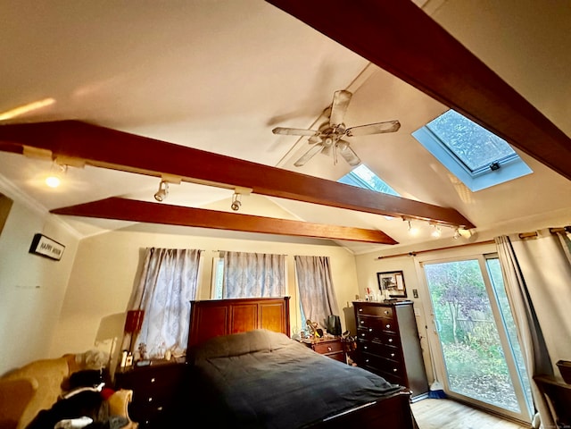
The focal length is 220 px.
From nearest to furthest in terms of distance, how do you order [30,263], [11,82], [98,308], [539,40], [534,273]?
[11,82], [539,40], [30,263], [534,273], [98,308]

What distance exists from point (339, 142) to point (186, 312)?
3117mm

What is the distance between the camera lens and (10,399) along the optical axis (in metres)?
1.66

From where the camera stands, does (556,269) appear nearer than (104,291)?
Yes

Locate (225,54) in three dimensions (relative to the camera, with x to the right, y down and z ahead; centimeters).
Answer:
(-31, -81, 114)

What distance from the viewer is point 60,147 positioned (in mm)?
1265

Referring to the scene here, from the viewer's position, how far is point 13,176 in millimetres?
1572

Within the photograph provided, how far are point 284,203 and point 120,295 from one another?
287 cm

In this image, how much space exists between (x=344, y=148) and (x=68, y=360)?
12.2 feet

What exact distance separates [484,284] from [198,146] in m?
3.89

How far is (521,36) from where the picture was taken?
49.3 inches

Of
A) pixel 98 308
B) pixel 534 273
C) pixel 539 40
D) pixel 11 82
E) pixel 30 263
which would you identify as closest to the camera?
pixel 11 82

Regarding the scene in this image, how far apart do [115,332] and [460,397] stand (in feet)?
15.8

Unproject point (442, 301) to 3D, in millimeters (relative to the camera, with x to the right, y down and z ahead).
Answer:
(2445, 1351, 3480)

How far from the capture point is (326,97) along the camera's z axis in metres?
1.87

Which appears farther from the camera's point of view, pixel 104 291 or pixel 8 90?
pixel 104 291

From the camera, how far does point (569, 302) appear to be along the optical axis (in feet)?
7.28

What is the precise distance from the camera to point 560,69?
4.35 ft

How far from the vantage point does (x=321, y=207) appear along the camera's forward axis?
400 cm

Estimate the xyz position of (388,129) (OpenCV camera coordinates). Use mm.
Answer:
(763, -631, 1660)

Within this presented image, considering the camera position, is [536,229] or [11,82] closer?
[11,82]

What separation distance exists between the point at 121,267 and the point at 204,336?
1547mm

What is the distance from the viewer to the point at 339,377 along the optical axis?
2.12 meters
